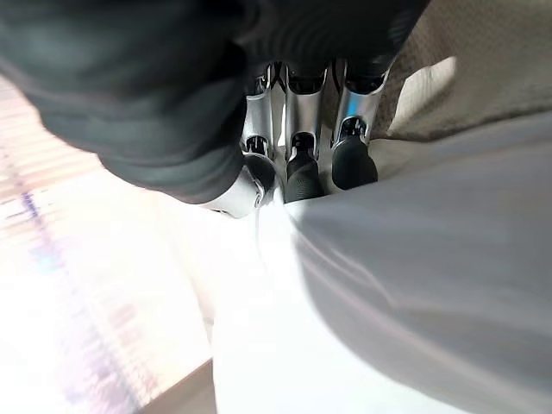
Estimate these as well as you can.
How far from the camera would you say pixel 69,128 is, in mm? 57 mm
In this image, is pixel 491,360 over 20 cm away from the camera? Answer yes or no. No
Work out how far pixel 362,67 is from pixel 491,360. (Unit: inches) 4.6 in
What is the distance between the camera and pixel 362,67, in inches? 3.6 in
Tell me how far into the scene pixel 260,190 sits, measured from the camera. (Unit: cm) 9.9 cm
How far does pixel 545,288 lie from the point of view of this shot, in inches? 3.9 in
